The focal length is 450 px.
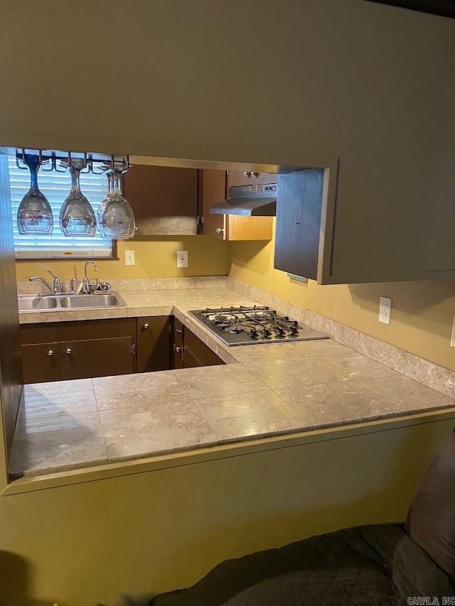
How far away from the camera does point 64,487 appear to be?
3.84 ft

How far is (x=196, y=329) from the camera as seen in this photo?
2490 mm

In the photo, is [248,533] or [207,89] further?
[248,533]

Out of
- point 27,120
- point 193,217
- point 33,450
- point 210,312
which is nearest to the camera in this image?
point 27,120

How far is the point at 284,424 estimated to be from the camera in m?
1.41

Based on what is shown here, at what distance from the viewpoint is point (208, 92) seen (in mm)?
1129

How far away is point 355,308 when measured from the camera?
2162 mm

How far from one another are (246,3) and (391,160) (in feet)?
1.97

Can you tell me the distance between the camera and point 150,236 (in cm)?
347

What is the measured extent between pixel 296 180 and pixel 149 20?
66cm

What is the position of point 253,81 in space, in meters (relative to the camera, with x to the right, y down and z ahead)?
(0.07, -0.58, 1.17)

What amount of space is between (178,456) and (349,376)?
854mm

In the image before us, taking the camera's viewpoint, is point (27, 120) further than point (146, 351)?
No

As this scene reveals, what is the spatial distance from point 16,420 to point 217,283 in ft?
8.16

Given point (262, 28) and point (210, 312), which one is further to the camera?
point (210, 312)

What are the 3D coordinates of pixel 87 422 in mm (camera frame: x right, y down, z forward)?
(-431, 366, 1374)

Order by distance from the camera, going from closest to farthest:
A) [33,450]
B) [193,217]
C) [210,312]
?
[33,450] → [210,312] → [193,217]

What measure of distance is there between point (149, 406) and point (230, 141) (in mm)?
871

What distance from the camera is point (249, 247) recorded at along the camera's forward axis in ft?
10.8

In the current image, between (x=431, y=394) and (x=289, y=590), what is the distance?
0.88 m

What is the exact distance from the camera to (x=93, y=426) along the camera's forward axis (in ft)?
4.43

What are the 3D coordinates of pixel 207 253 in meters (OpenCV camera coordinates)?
(-0.16, -0.41, 3.68)

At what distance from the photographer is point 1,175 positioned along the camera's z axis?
4.19 feet
